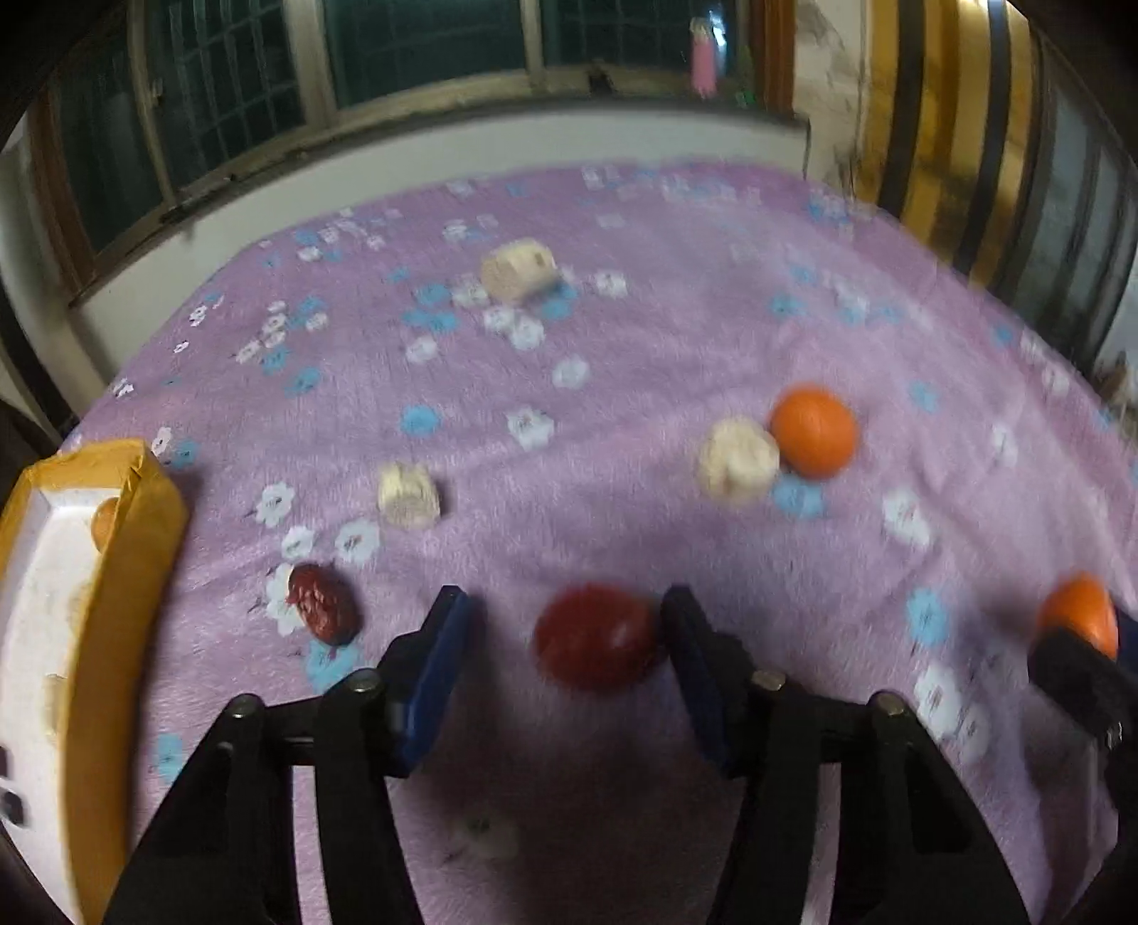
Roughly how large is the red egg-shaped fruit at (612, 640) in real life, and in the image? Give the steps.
True size ~ 3.1 cm
Edge pixels: (535, 630), (657, 647)
Apparent size = sqrt((657 - 535)**2 + (647 - 630)**2) = 123 px
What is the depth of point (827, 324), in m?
0.185
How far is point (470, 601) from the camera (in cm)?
12.5
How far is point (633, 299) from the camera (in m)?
0.227
